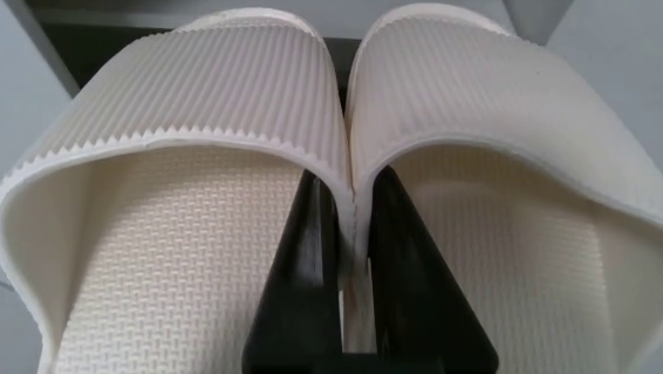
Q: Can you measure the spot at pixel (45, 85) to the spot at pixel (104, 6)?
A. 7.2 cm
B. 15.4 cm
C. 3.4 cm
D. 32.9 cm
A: A.
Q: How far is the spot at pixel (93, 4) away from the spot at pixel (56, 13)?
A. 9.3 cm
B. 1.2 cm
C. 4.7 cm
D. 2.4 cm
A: D.
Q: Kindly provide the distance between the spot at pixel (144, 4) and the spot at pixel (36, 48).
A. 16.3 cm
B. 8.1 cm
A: B.
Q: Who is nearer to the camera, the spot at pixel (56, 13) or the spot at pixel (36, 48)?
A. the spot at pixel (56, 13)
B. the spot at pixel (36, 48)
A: B.
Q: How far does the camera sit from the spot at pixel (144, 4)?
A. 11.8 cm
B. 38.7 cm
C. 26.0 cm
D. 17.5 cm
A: C.
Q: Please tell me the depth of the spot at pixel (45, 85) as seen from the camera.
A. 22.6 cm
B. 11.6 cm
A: A.
